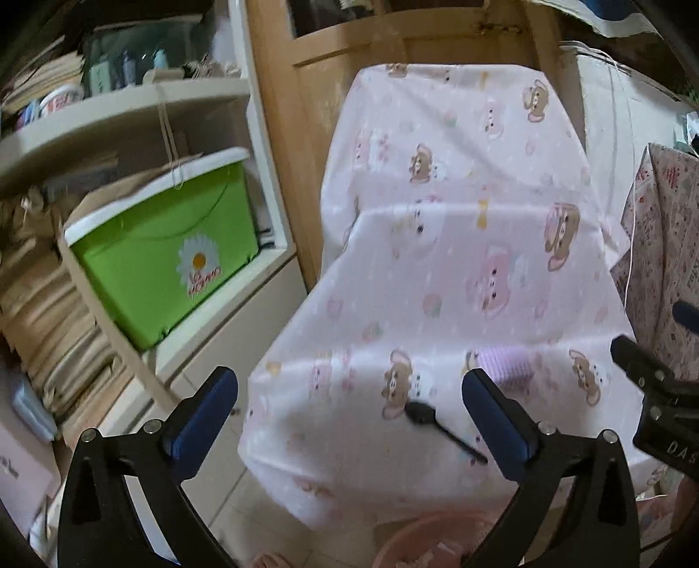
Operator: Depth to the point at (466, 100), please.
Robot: I'd say 351 mm.
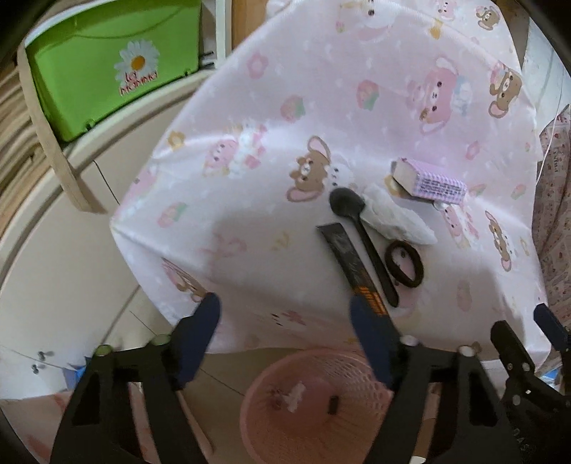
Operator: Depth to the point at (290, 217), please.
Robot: I'd say 177 mm.
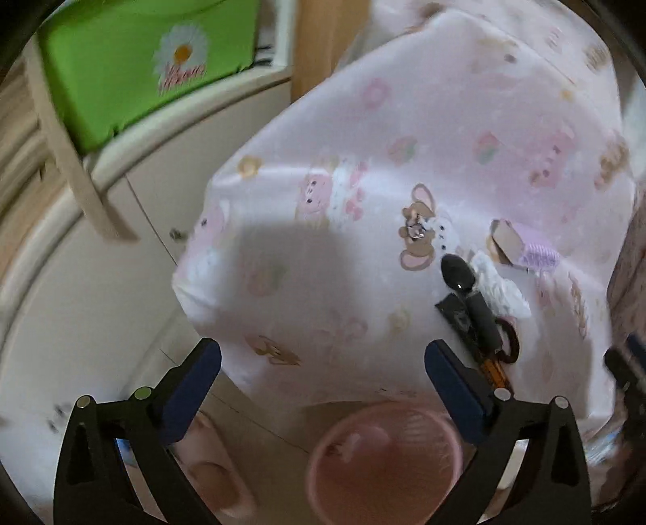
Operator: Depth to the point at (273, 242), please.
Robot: I'd say 185 mm.
